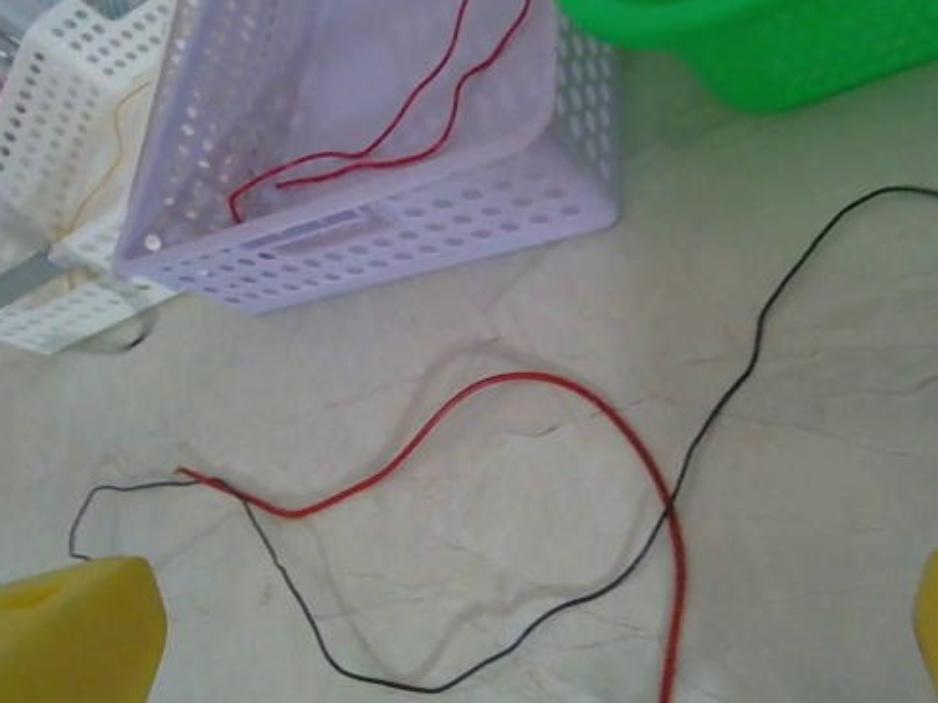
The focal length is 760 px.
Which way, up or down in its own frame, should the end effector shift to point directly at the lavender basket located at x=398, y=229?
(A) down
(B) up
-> (A) down
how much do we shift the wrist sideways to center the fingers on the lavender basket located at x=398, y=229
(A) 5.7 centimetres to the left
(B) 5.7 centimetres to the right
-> (A) 5.7 centimetres to the left
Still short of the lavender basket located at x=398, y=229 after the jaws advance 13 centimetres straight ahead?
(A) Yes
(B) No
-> (A) Yes
